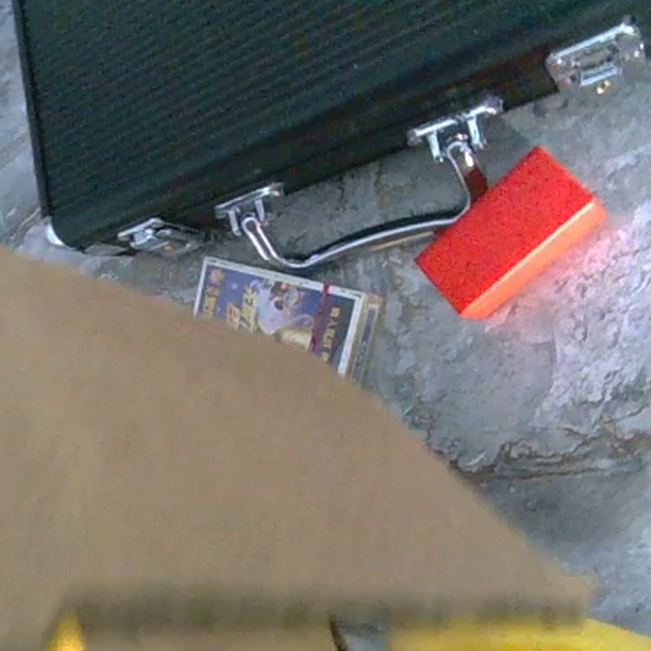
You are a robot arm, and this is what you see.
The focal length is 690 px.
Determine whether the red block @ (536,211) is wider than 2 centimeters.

yes

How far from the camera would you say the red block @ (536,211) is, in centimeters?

Estimated at 24.3 centimeters.

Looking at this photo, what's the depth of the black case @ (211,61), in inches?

Close to 11.0 inches.

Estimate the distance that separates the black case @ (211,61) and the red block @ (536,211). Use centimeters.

approx 14.0 centimeters

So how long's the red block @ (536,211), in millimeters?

59 millimeters.

